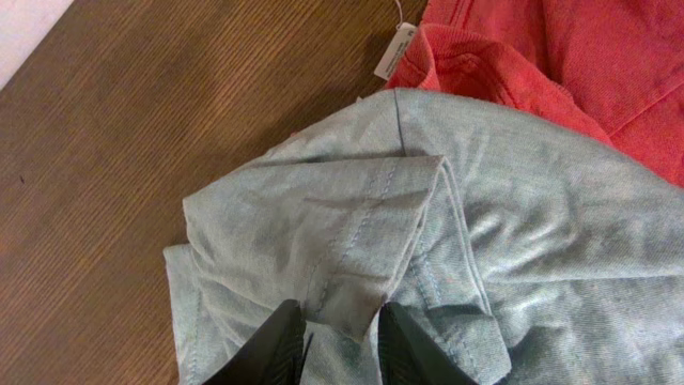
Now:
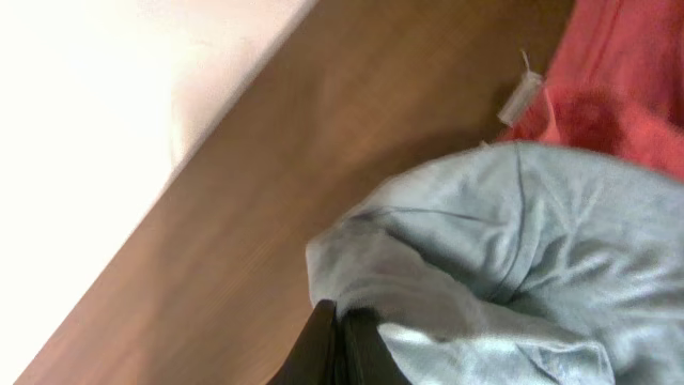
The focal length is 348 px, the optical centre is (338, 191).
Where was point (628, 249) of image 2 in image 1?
[518, 208]
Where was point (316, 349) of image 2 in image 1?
on the gripper
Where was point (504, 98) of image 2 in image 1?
[380, 51]
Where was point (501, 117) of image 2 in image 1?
[377, 71]
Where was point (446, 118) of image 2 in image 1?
[316, 74]
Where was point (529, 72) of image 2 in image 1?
[403, 22]
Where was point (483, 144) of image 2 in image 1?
[358, 100]
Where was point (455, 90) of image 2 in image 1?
[325, 41]
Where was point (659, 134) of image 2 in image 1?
[536, 80]
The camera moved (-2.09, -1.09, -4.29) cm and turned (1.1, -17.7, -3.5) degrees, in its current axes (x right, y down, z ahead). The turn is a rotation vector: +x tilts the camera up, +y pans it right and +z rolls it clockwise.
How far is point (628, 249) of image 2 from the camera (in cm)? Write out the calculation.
Same point in image 1: (518, 208)
Lens distortion: small
Without the rotation = (518, 208) rotated by (-1.1, 17.7, 3.5) degrees = (685, 238)
Shift in x = 685 − 628 = 57 px
Pixels from centre = 685 − 338 = 347 px
Depth = (focal length × move right − pixels from centre × move ahead) ÷ shift = (348 × (-2.09) − 347 × (-4.29)) ÷ 57 = (-727.32 − (-1488.63)) ÷ 57 = 761.31 ÷ 57 = 13.4 cm
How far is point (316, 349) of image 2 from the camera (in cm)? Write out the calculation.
Same point in image 1: it moves with the camera, so can't triangulate
Estimated depth ≈ 6.5 cm
